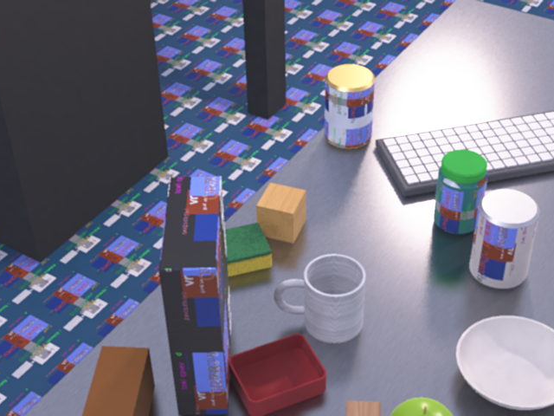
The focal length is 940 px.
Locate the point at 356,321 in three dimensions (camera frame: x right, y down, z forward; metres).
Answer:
(0.095, 0.136, 1.127)

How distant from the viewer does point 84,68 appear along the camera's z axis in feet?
7.558

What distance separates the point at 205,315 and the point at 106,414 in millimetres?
150

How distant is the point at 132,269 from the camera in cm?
239.4

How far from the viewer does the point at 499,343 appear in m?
1.120

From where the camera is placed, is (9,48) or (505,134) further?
(9,48)

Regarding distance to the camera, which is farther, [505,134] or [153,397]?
[505,134]

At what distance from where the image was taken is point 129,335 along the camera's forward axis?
1.152 m

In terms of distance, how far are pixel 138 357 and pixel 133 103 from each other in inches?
61.76

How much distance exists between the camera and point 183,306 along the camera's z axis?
94.6cm

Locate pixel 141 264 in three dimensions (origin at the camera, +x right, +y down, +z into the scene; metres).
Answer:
(-0.347, 0.145, 2.406)

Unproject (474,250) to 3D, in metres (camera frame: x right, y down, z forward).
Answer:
(0.251, 0.053, 1.194)

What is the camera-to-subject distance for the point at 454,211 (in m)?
1.255

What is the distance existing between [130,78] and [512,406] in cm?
168.4

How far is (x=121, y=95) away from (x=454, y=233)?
1.390 meters

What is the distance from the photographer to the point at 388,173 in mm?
1392

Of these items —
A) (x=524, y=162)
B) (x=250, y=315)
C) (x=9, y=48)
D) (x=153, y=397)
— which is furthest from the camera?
(x=9, y=48)

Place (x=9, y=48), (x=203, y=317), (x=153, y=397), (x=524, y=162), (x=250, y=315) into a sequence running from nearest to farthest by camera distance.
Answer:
(x=203, y=317) < (x=153, y=397) < (x=250, y=315) < (x=524, y=162) < (x=9, y=48)

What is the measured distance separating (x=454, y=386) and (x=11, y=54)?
1.385 m

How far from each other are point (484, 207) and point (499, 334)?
155 mm

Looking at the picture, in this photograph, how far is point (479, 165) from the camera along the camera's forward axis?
123.2cm

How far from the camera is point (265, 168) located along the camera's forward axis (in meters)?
2.709
